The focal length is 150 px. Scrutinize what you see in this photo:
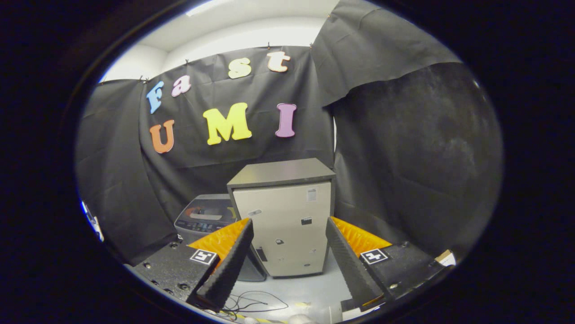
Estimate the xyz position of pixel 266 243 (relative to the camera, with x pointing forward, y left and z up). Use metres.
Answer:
(0.535, 0.109, -0.399)

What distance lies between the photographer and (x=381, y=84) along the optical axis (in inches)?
17.20

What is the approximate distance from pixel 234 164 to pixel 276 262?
32.77 inches

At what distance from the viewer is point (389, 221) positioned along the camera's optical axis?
564 mm

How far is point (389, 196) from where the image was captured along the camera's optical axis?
0.568 meters

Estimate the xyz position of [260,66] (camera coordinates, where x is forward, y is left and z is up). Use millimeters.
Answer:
(888, 252, 891)

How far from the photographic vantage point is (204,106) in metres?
0.894

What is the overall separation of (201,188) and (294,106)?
3.556 ft

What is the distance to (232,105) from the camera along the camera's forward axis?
3.071ft

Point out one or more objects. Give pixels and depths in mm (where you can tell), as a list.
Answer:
- washing machine (204,218): 608 mm
- black cloth wall (404,148): 439 mm
- ceiling (242,12)
- tall cabinet (287,220): 511 mm

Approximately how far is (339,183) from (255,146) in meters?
0.703

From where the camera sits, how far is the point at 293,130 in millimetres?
1070

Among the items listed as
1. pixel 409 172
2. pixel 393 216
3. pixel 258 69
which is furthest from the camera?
pixel 258 69

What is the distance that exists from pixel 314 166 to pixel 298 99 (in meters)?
0.696

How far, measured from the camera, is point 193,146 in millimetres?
952

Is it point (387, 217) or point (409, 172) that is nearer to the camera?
point (409, 172)

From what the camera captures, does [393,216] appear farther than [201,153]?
No

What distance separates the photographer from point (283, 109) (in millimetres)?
1008
